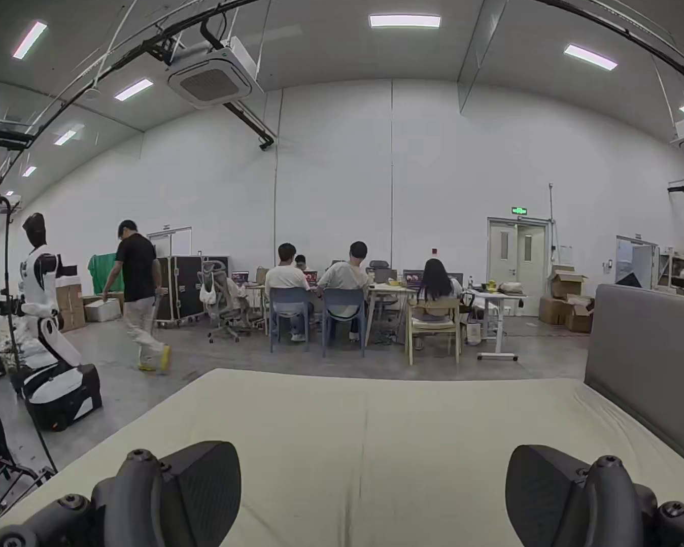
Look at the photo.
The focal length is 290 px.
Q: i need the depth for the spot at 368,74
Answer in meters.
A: Roughly 5.761 meters
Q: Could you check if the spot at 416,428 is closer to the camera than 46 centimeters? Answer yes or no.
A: No
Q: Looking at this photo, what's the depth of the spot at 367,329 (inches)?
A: Roughly 138.4 inches
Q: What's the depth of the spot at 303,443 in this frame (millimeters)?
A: Roughly 793 millimeters
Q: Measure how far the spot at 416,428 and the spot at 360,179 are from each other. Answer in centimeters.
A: Roughly 579.5 centimeters
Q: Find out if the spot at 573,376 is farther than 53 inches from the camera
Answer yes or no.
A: Yes
